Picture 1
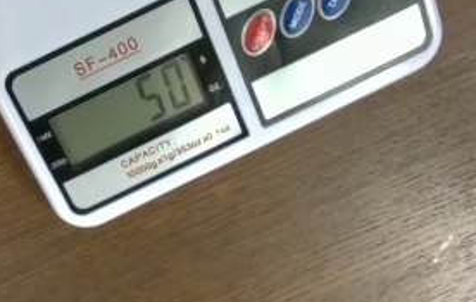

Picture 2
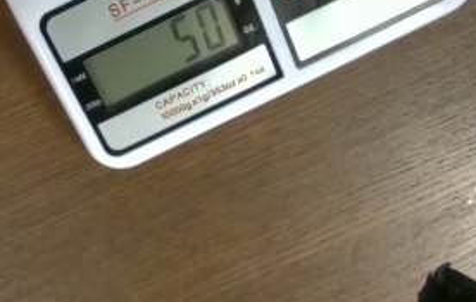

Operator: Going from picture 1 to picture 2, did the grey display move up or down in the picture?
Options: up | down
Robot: up
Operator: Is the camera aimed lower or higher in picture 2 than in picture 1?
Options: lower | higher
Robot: lower
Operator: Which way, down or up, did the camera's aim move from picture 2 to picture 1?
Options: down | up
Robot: up
